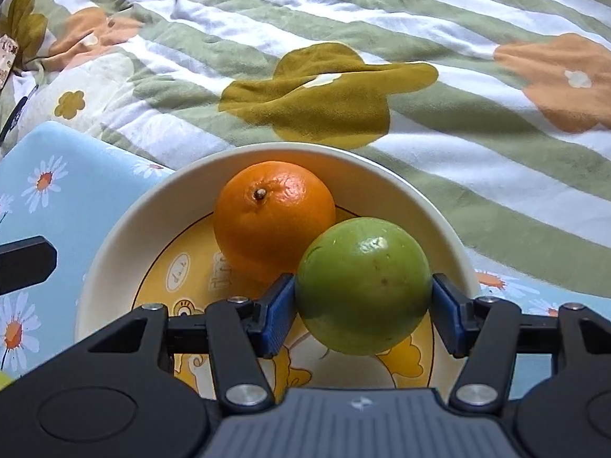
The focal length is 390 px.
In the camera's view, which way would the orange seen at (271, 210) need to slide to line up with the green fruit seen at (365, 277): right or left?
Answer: Right.
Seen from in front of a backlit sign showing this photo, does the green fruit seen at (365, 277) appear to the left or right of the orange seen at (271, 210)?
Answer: Right.
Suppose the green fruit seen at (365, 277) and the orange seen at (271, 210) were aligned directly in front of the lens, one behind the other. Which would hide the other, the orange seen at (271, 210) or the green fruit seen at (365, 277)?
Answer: The green fruit.
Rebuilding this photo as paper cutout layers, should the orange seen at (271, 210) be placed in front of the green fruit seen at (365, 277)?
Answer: No.
